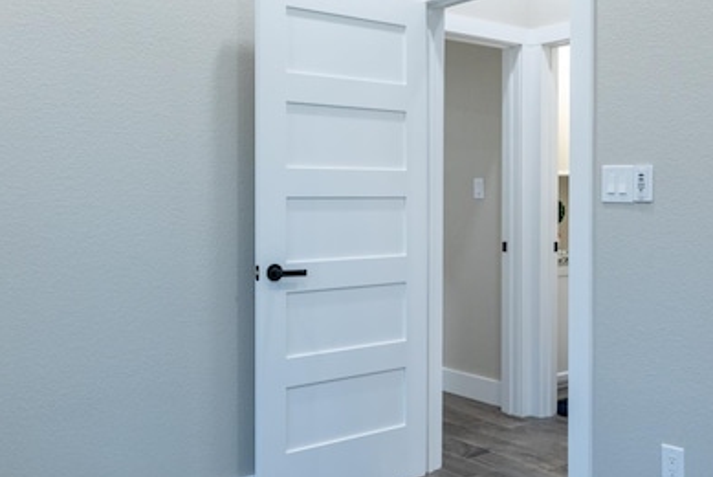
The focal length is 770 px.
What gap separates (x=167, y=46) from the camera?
2.75m

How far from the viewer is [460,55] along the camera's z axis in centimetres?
469

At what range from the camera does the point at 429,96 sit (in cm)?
331

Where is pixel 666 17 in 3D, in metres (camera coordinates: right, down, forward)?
(0.98, -0.69, 2.34)

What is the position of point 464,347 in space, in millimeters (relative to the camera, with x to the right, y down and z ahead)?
(673, 674, 4763)

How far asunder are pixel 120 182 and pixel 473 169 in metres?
2.51

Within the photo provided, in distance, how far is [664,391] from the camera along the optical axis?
7.88 ft

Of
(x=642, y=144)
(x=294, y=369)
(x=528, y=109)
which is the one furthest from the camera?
(x=528, y=109)

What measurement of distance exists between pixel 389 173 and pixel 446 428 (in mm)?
1640

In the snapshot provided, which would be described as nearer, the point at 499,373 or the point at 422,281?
the point at 422,281

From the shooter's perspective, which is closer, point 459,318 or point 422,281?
point 422,281

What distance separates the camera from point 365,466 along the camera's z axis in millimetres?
3113

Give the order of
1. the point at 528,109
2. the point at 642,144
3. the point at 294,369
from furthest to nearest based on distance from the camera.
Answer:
the point at 528,109 → the point at 294,369 → the point at 642,144

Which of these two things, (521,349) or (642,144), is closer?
(642,144)

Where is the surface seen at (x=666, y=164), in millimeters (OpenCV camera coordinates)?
(974, -233, 2358)

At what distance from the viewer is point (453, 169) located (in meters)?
4.76

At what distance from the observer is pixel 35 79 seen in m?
2.50

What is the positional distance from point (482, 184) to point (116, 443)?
267 cm

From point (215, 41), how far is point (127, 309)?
1.03 metres

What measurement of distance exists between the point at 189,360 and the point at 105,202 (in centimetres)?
66

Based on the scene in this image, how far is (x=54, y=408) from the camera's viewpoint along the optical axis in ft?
8.51

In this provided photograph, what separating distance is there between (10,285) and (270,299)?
86cm

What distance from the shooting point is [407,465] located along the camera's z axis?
3.26 metres
